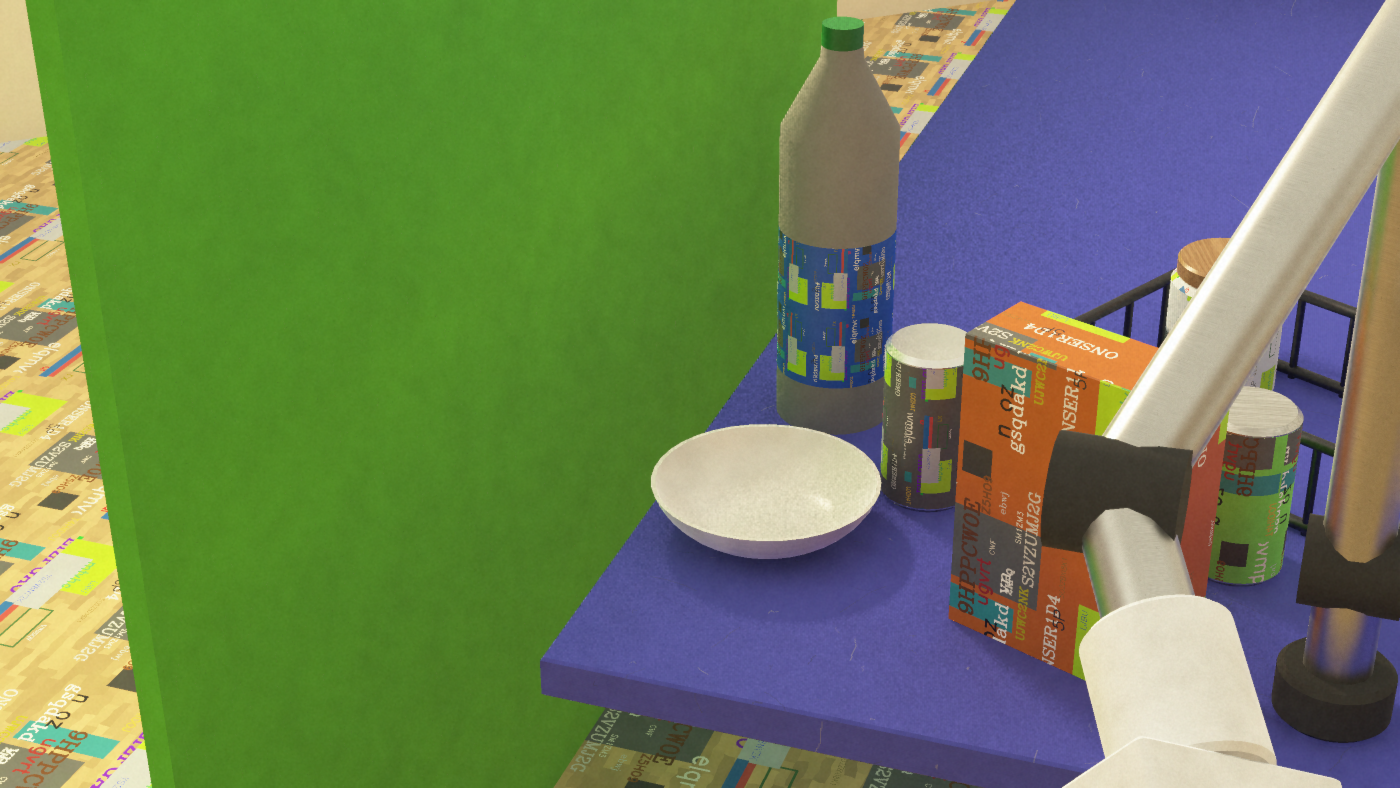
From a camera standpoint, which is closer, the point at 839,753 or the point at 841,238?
the point at 839,753

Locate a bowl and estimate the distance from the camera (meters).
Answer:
[765, 489], 1.532 meters

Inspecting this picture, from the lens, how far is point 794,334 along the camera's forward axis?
5.212 ft

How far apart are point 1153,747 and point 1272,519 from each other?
0.609 meters

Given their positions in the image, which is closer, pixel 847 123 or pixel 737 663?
pixel 737 663

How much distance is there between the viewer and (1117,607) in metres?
0.911

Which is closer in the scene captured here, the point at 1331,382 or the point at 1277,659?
the point at 1277,659

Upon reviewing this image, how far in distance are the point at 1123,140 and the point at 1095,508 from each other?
1278 mm

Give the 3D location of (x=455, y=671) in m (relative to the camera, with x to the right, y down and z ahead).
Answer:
(-0.228, 0.259, 1.973)

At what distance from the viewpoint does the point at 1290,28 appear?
8.070 ft

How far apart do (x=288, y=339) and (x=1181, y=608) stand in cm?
86.3

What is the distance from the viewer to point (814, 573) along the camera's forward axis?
1.443m

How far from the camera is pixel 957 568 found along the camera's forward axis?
1.371m

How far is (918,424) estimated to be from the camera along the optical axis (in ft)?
4.843

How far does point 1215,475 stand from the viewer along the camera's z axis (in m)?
1.272

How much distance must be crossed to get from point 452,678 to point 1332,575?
37.89 inches

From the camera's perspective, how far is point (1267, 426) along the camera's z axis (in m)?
1.370

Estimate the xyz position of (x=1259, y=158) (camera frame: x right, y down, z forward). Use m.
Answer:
(0.557, -0.234, 2.105)
